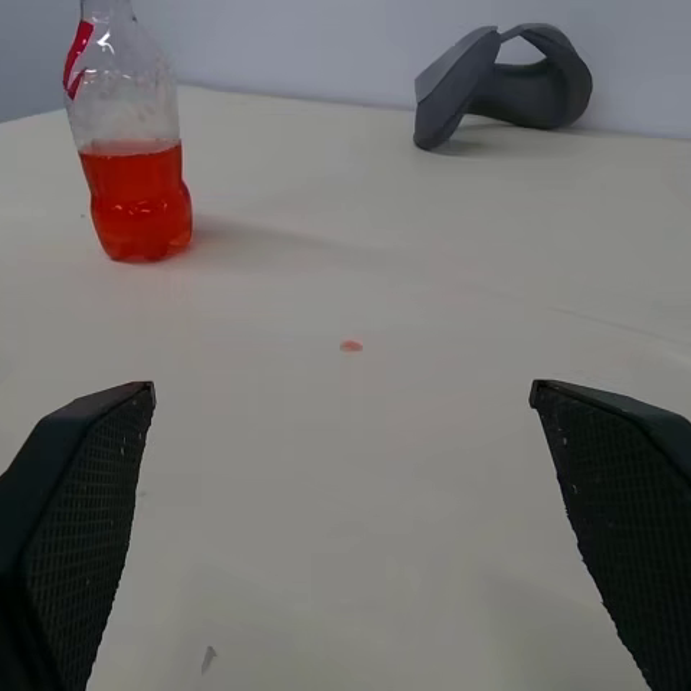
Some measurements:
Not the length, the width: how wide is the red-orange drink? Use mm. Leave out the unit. 56
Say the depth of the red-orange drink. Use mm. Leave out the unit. 322
